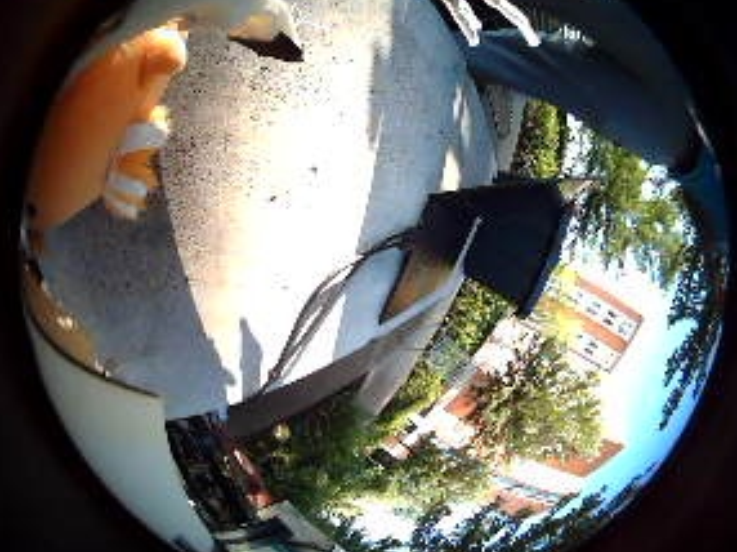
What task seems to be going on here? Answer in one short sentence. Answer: It isn't clear what task is going on, though the camera is over a speckled, pale surface.
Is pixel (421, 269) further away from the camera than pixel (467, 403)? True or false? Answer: false
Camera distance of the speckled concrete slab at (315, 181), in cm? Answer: 13.5 centimeters
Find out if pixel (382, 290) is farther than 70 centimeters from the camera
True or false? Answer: false
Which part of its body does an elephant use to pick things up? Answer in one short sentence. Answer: An elephant uses its trunk to pick things up.
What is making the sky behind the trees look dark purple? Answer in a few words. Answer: It isn't purple; it's bright blue.
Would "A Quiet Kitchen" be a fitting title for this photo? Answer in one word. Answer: No
